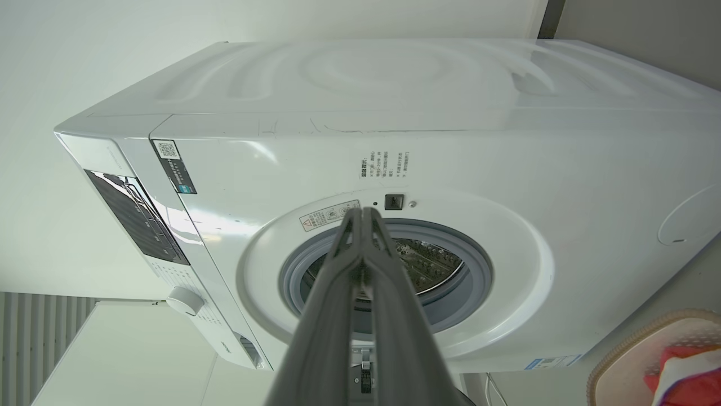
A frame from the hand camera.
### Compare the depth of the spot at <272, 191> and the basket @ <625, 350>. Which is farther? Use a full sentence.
Ranking the spot at <272, 191> and the basket @ <625, 350> by depth, the farther comes out as the basket @ <625, 350>.

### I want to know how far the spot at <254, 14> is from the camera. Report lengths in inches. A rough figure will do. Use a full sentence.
From the lens, the spot at <254, 14> is about 27 inches away.

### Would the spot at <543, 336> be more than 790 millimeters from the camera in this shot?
no

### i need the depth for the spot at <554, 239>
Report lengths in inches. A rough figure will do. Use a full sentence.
The distance from the camera to the spot at <554, 239> is 14 inches.

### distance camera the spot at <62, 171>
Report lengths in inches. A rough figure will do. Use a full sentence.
The spot at <62, 171> has a depth from the camera of 36 inches.

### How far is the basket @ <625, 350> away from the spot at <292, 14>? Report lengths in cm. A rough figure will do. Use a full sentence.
The real-world distance between the basket @ <625, 350> and the spot at <292, 14> is approximately 93 centimeters.

